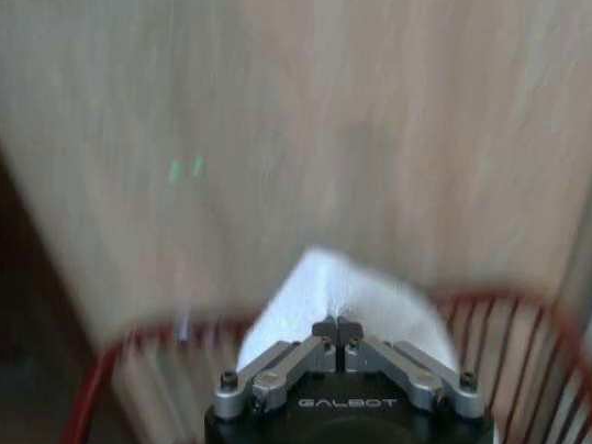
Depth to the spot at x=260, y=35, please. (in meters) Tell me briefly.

The spot at x=260, y=35 has a depth from the camera of 0.243 m.

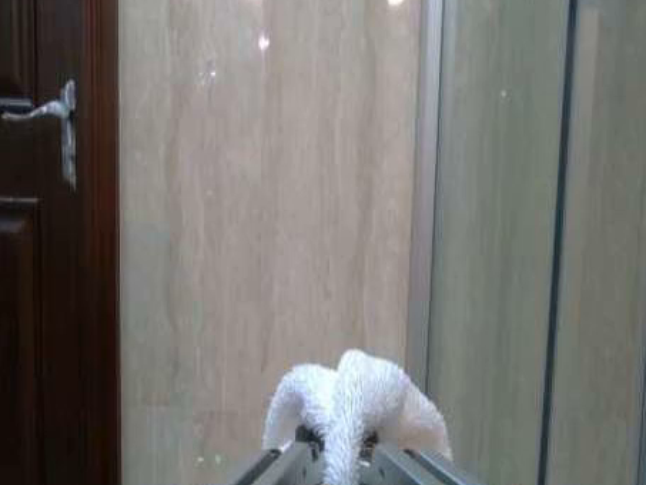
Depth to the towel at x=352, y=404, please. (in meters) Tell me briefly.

The towel at x=352, y=404 has a depth from the camera of 0.184 m.

